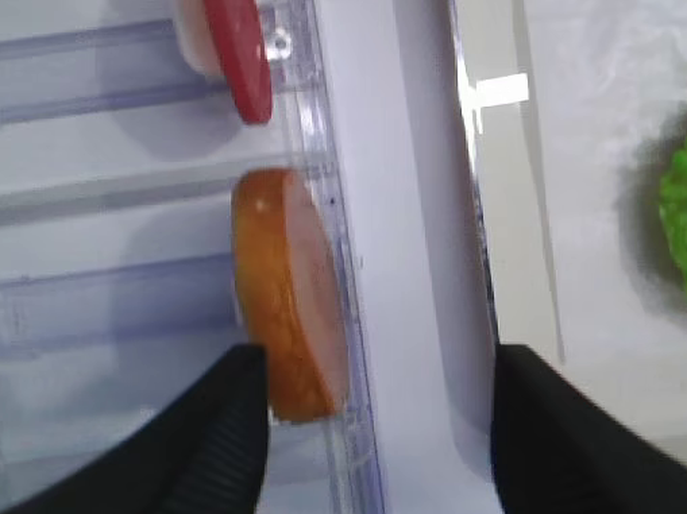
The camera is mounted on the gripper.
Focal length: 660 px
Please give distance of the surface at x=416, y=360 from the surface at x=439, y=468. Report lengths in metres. approximately 0.051 metres
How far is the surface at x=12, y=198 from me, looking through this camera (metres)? approximately 0.306 metres
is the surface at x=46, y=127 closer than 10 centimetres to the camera no
